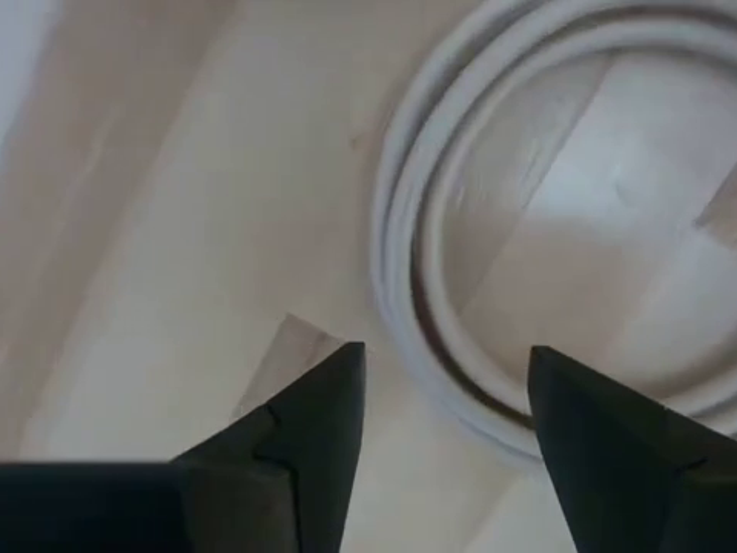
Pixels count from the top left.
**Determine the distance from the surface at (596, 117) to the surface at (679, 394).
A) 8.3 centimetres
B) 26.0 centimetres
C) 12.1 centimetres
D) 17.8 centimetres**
A

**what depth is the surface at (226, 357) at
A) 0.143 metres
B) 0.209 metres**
A

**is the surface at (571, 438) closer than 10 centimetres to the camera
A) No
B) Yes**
B

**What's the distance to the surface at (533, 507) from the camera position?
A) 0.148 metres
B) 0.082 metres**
A

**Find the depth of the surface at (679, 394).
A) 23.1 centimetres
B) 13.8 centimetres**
B

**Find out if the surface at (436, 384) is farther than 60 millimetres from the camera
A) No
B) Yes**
B

